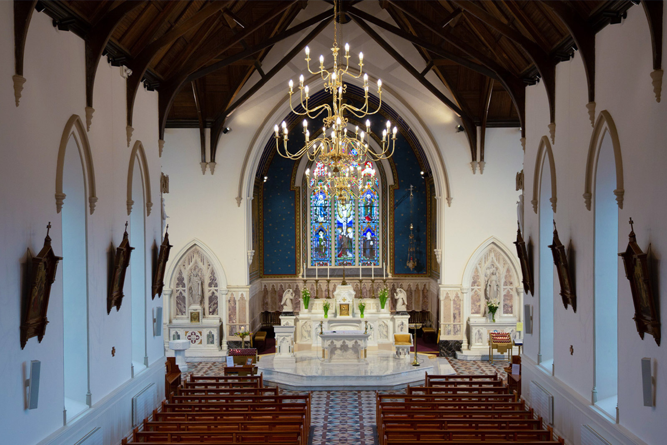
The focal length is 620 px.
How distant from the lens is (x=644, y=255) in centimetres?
637

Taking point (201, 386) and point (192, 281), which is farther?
point (192, 281)

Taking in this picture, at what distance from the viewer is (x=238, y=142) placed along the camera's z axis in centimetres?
1706

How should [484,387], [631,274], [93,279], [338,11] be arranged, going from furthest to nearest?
[338,11] → [484,387] → [93,279] → [631,274]

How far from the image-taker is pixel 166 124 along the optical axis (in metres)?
16.7

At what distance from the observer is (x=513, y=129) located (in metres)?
16.7

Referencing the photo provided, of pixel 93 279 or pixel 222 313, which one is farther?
pixel 222 313

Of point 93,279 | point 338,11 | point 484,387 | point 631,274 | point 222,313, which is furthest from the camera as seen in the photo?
point 222,313

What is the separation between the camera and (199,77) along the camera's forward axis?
42.3 ft

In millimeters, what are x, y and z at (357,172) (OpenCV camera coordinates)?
(481, -1012, 12484)

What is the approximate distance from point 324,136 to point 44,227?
446cm

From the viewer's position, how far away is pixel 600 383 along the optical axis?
27.3 ft

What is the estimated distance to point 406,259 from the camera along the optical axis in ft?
65.7

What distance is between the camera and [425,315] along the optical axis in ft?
65.7

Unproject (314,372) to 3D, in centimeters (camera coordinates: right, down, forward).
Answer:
(-43, 341, 1420)

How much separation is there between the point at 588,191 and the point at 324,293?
12.5m

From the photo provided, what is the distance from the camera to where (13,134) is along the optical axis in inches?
253

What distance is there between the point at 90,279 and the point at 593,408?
703 centimetres

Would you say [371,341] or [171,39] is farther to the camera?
[371,341]

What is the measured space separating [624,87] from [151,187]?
8.22m

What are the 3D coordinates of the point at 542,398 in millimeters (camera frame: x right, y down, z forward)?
(3550, 2988, 10547)

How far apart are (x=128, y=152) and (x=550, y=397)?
8.02m

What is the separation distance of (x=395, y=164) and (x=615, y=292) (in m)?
11.9
